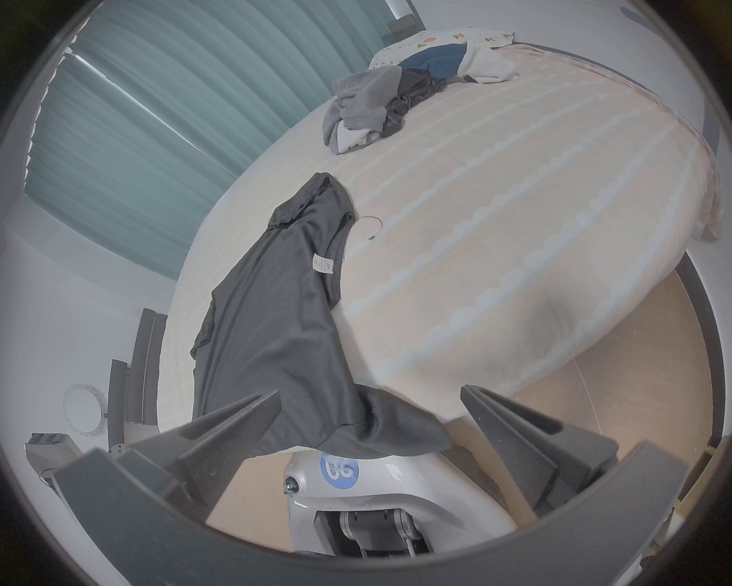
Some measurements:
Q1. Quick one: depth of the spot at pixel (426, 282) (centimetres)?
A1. approx. 19.4 cm

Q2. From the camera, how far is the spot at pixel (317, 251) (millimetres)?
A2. approx. 285 mm

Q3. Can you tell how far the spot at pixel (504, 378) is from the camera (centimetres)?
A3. approx. 13.4 cm

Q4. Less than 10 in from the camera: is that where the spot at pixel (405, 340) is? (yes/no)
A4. yes

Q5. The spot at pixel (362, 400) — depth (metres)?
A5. approx. 0.166 m

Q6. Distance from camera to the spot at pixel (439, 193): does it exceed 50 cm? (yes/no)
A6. no

